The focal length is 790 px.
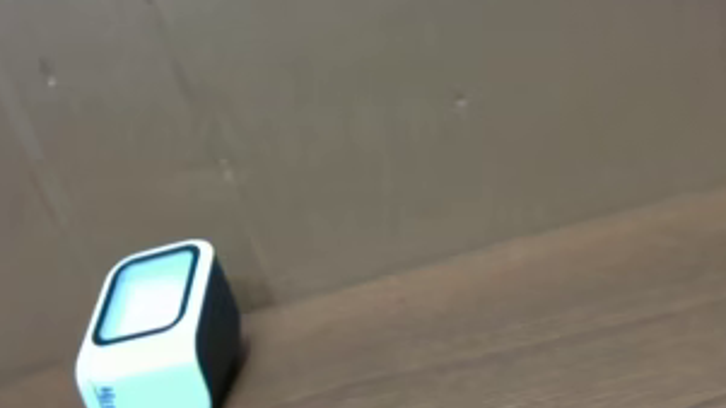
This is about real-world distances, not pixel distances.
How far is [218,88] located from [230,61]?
2.3 centimetres

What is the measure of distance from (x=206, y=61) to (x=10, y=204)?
20.8 centimetres

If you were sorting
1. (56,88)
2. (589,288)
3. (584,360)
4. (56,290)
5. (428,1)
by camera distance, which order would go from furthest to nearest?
1. (56,290)
2. (56,88)
3. (428,1)
4. (589,288)
5. (584,360)

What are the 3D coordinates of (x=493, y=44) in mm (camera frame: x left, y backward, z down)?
(-95, -577, -114)

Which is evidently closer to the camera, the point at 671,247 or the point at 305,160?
the point at 671,247

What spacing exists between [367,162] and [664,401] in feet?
1.004

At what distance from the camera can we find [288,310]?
2.096ft

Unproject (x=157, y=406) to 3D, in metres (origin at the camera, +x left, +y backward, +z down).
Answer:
(0.134, -0.508, 0.133)

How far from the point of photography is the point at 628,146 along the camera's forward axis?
1.942 ft

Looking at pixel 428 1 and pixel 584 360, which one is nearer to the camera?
pixel 584 360

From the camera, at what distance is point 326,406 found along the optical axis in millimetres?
484

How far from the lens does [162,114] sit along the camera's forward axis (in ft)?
2.024

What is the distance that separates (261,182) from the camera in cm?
62.7

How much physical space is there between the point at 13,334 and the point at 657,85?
0.574m

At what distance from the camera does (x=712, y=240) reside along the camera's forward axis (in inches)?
20.39

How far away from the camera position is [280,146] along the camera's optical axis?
617 mm

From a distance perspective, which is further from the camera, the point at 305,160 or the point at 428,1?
the point at 305,160

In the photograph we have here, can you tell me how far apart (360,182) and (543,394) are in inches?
10.01

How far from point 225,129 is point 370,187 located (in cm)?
12.0

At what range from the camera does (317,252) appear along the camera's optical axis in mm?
642

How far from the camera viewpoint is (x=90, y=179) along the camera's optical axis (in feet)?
2.100

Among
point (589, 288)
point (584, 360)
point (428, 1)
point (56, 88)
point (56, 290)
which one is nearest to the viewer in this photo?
point (584, 360)

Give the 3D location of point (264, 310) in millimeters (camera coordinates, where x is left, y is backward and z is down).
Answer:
(82, -656, 90)
